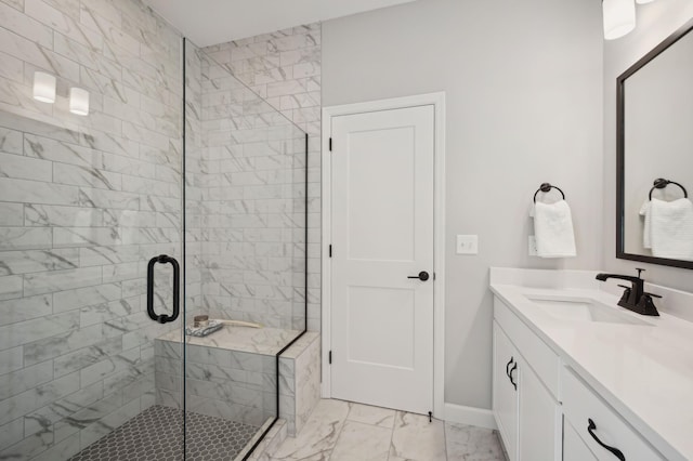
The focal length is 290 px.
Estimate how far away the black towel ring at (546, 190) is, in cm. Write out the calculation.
Opposite edges: (532, 198), (565, 195)
True span ≈ 19.3 cm
Apparent span = sqrt((565 - 532)^2 + (198 - 195)^2) = 33 px
Depth = focal length * true span / apparent span = 290 * 19.3 / 33 = 169.6 cm
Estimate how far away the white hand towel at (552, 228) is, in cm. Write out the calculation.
Opposite edges: (558, 200), (558, 257)
True span ≈ 32.6 cm
Apparent span = 257 - 200 = 57 px
Depth = focal length * true span / apparent span = 290 * 32.6 / 57 = 165.9 cm
